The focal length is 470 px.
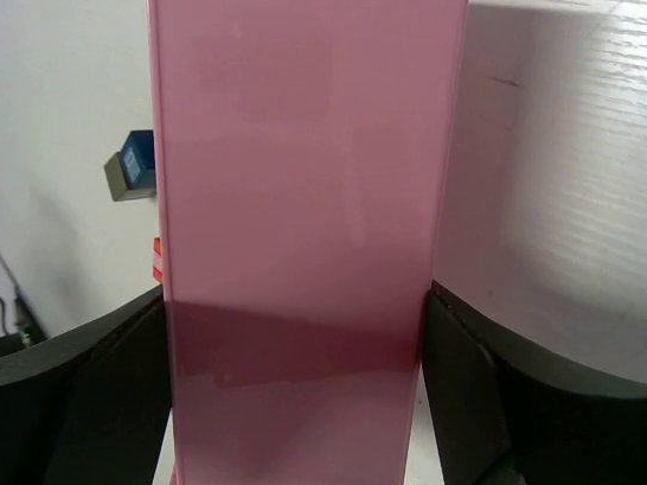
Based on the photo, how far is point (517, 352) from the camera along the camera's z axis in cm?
8.7

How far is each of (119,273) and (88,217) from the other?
79 millimetres

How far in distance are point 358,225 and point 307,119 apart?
0.094ft

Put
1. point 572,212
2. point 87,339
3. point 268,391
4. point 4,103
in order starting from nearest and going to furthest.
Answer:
point 87,339, point 268,391, point 572,212, point 4,103

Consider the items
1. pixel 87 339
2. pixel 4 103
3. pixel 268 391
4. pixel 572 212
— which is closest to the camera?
pixel 87 339

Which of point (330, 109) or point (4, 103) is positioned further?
point (4, 103)

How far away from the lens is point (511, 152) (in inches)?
6.34

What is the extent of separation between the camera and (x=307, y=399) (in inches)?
5.08

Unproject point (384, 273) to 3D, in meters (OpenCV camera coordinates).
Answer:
(0.016, 0.008, 0.120)

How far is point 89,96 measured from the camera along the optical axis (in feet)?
1.362

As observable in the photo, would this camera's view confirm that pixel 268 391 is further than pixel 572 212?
No

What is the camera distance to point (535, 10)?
147mm

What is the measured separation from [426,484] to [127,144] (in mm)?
268

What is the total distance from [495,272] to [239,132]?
114 mm

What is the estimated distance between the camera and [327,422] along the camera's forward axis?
13.2 centimetres

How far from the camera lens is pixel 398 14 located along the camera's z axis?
0.101 metres

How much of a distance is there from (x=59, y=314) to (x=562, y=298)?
2.106ft

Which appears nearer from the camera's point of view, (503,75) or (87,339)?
(87,339)

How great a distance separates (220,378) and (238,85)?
7.4 centimetres

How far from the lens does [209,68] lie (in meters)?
0.100

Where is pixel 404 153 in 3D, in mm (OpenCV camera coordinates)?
(19, -21, 110)

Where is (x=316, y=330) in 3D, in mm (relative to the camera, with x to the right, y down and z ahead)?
(-2, 23, 123)

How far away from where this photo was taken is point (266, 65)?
10.1 cm
